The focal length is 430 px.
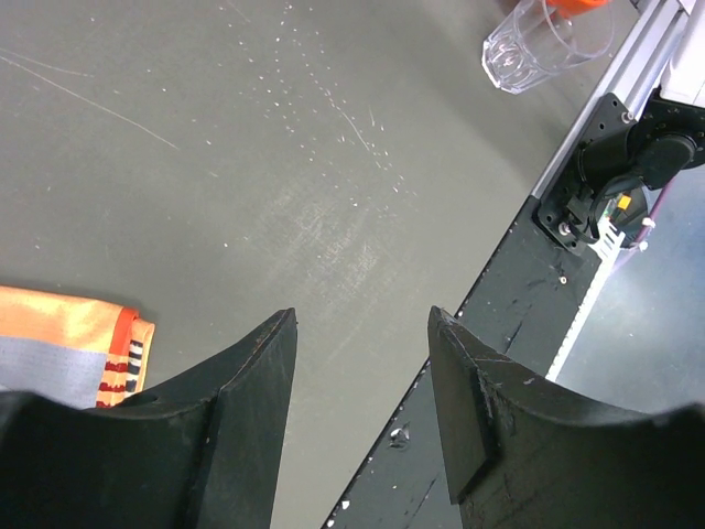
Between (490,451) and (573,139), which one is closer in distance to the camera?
(490,451)

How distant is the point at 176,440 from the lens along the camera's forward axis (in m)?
0.057

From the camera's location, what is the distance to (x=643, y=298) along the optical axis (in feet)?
1.594

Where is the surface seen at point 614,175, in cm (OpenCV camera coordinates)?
(25.5, -8.9, 42.5)

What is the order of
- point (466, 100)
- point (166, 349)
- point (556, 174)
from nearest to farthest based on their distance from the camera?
1. point (166, 349)
2. point (466, 100)
3. point (556, 174)

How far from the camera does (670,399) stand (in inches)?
19.13

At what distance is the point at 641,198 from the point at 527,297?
0.218 m

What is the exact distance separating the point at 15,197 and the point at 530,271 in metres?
0.423

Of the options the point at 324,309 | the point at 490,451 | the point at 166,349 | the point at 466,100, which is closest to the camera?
the point at 490,451

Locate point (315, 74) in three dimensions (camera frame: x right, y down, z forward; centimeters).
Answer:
(-3.6, -16.1, 36.1)

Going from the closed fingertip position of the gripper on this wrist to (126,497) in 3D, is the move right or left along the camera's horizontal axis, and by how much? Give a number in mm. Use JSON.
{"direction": "left", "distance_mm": 29}

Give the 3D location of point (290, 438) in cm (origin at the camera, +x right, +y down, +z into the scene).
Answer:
(-5.2, 13.2, 32.6)

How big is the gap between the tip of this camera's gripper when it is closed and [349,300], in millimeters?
206

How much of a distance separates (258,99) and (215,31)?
0.061 m

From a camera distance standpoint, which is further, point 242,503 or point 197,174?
point 197,174

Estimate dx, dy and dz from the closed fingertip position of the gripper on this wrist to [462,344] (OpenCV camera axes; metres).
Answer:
(0.025, 0.001, -0.042)

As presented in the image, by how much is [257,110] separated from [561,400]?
325 millimetres

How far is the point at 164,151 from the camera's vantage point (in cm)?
31.1

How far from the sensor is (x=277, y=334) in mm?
117

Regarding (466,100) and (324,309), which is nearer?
(324,309)

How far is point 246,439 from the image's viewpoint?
8.8cm

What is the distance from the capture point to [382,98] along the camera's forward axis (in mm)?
385

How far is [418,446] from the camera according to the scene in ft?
1.192

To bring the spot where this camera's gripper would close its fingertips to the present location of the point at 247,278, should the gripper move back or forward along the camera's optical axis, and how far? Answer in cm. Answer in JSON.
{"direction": "forward", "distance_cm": 17.6}

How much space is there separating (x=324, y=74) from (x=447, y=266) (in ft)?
0.655

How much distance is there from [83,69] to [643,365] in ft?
1.948

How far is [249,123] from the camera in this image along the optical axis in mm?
336
